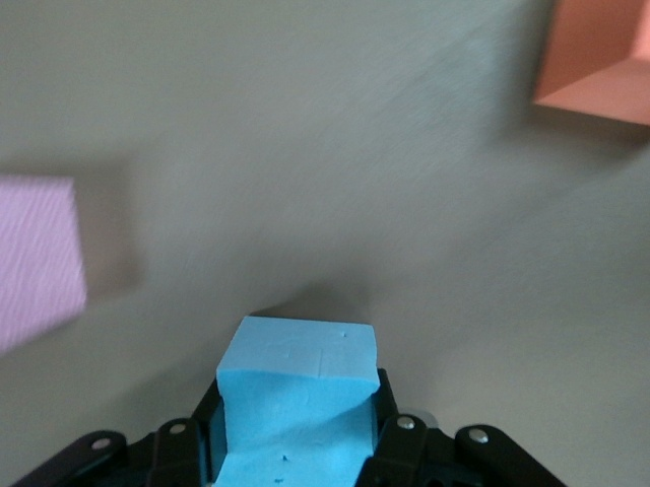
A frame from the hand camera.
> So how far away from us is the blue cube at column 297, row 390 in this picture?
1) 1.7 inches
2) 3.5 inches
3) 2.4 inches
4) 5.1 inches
4) 5.1 inches
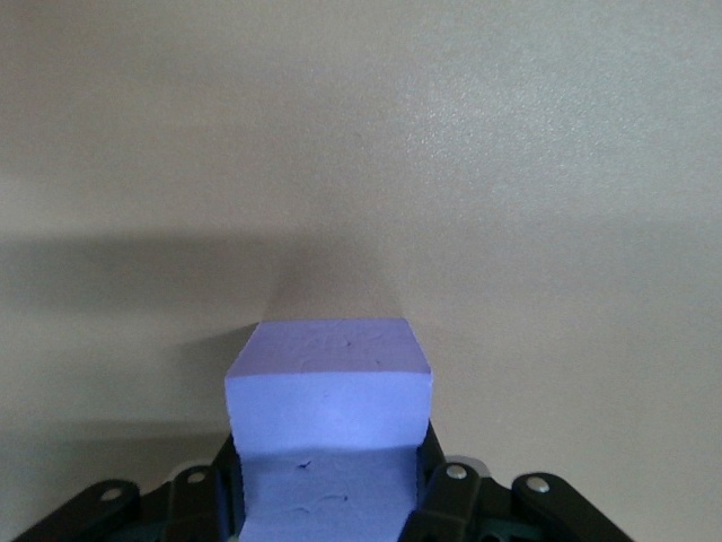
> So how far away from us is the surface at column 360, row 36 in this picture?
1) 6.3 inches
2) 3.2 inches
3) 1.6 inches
1) 6.3 inches
